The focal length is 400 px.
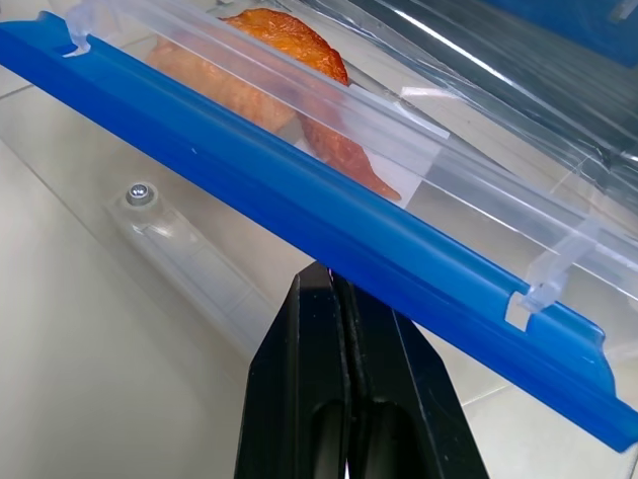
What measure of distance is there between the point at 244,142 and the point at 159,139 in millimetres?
17

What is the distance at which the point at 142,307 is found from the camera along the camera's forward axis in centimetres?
14.8

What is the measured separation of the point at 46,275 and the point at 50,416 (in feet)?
0.175

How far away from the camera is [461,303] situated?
7.1 centimetres

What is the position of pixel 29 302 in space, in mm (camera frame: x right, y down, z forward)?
(-108, 23, 146)

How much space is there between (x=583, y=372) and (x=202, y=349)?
114 millimetres

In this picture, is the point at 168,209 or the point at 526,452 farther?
the point at 168,209

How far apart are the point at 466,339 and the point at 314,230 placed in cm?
3.4

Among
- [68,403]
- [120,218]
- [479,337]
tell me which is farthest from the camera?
[120,218]

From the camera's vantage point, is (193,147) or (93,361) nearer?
(193,147)

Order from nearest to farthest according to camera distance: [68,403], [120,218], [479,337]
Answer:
[479,337] → [68,403] → [120,218]

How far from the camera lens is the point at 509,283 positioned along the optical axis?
79 mm

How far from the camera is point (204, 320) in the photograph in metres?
0.147

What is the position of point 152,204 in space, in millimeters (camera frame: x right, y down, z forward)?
(-71, -15, 169)

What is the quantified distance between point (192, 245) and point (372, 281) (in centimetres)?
10.8

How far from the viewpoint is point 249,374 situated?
0.062 meters

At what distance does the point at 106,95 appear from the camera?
8.2 cm

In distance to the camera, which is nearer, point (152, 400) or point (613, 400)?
point (613, 400)

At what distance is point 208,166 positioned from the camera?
0.078 metres

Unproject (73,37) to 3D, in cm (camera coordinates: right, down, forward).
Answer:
(-5.8, -4.7, 9.2)

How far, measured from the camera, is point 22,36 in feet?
0.282

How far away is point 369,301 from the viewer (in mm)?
75

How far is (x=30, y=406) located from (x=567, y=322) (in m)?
0.157
